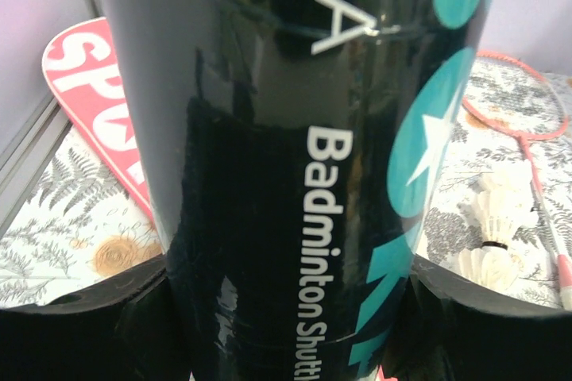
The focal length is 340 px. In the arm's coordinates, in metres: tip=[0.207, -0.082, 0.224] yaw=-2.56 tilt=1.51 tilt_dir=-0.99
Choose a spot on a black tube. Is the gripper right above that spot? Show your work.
Black tube: at (285, 101)
Spot straight below the gripper: (266, 347)
Gap right in the image ≈ -0.012 m (measured parallel to the ground, though from here the point appears right of the landing spot)
Gap up in the image ≈ -0.033 m (measured parallel to the ground, though from here the point appears above the landing spot)
Image right, in the arm's axes = (cos(yaw), sin(yaw)) = (cos(-2.56), sin(-2.56)) = (-0.836, -0.549)
Image up, in the arm's axes = (-sin(yaw), cos(yaw)) = (0.549, -0.836)
Move = gap right × image right + gap up × image up = -0.012 × (-0.836, -0.549) + (-0.033) × (0.549, -0.836) = (-0.008, 0.034) m
Goal = tip + move = (0.207, -0.082) + (-0.008, 0.034) = (0.199, -0.048) m
Distance to move = √((-0.008)² + 0.034²) = 0.035 m
Lined up (within 0.02 m)? 0.035 ≥ 0.02, so no
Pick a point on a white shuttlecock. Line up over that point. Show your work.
White shuttlecock: at (486, 266)
Spot straight below the gripper: (266, 347)
Gap right in the image ≈ 0.238 m
Gap up in the image ≈ 0.087 m
Image right, in the arm's axes = (cos(yaw), sin(yaw)) = (cos(-2.56), sin(-2.56)) = (-0.836, -0.549)
Image up, in the arm's axes = (-sin(yaw), cos(yaw)) = (0.549, -0.836)
Move = gap right × image right + gap up × image up = 0.238 × (-0.836, -0.549) + 0.087 × (0.549, -0.836) = (-0.151, -0.203) m
Goal = tip + move = (0.207, -0.082) + (-0.151, -0.203) = (0.056, -0.285) m
Distance to move = √((-0.151)² + (-0.203)²) = 0.253 m
Lined up already (within 0.02 m)? 0.253 ≥ 0.02, so no
